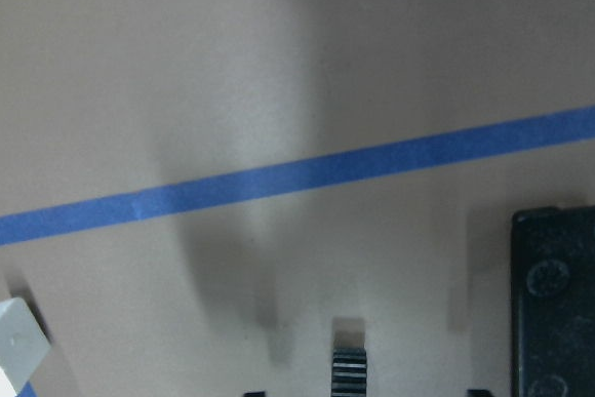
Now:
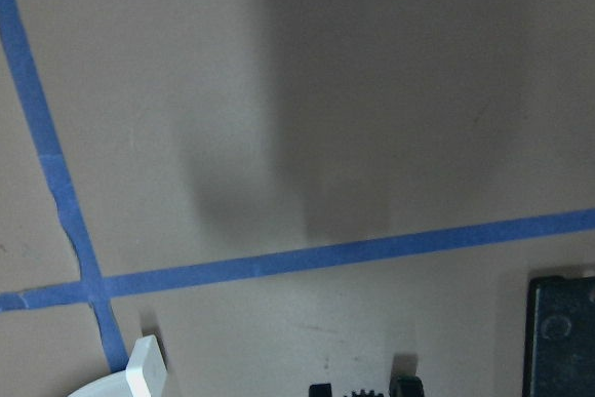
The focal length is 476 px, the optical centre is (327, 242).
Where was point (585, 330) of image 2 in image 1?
[592, 282]
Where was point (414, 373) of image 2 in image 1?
[363, 345]
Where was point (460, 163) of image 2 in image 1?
[396, 45]
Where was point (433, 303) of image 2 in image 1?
[378, 249]
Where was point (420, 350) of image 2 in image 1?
[366, 314]
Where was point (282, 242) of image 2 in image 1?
[165, 171]
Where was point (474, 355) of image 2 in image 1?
[441, 320]
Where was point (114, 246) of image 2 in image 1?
out of view
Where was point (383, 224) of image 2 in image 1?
[297, 140]
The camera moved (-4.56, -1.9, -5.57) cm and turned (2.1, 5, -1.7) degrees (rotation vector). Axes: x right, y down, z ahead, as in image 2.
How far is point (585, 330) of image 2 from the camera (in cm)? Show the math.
In image 1: (592, 282)
Lens distortion: small
Without the rotation = (592, 282) rotated by (-2.1, -5, 1.7) degrees = (539, 304)
Parallax in x = 539 - 585 = -46 px
Pixels from centre = 539 - 327 = 212 px
Depth = (focal length * move right - pixels from centre * move ahead) / parallax = (476 * (-4.56) - 212 * (-5.57)) / (-46) = (-2170.56 - (-1180.84)) / (-46) = -989.72 / (-46) = 21.5 cm
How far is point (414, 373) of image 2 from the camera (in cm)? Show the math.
In image 1: (363, 345)
Lens distortion: small
Without the rotation = (363, 345) rotated by (-2.1, -5, 1.7) degrees = (318, 364)
Parallax in x = 318 - 414 = -96 px
Pixels from centre = 318 - 327 = -9 px
Depth = (focal length * move right - pixels from centre * move ahead) / parallax = (476 * (-4.56) - (-9) * (-5.57)) / (-96) = (-2170.56 - 50.13) / (-96) = -2220.69 / (-96) = 23.1 cm
